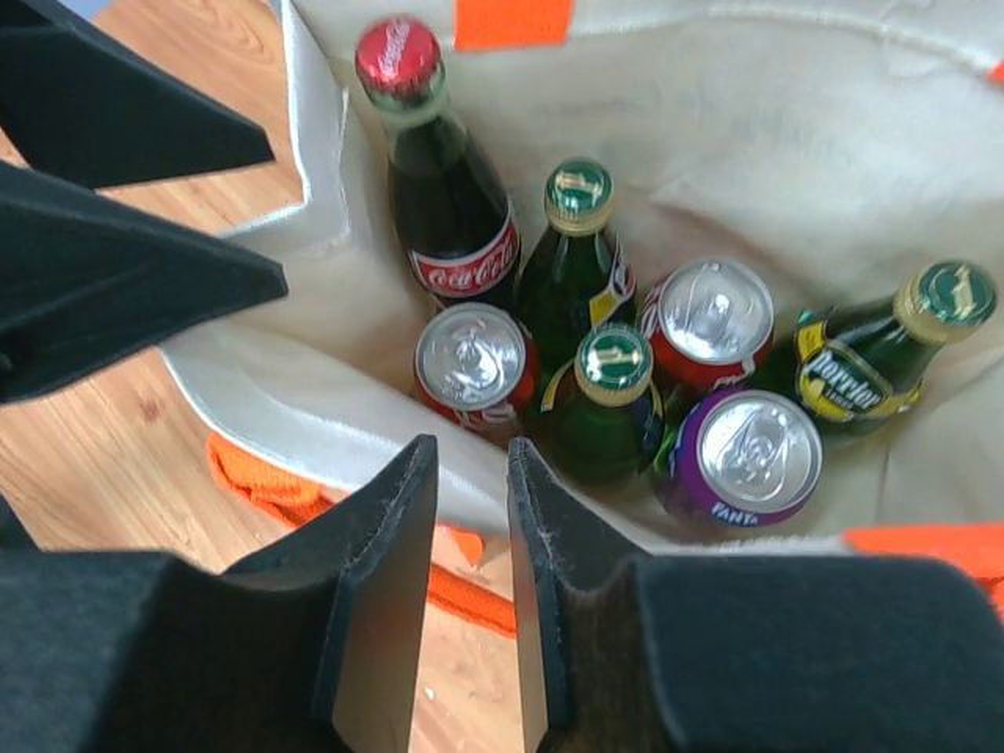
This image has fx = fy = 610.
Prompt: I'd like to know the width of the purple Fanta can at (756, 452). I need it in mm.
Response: ~63 mm

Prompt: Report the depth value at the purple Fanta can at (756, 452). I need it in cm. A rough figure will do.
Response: ~28 cm

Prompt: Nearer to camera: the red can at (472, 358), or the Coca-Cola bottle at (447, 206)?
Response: the Coca-Cola bottle

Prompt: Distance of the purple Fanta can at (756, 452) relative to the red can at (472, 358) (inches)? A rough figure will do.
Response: ~5 in

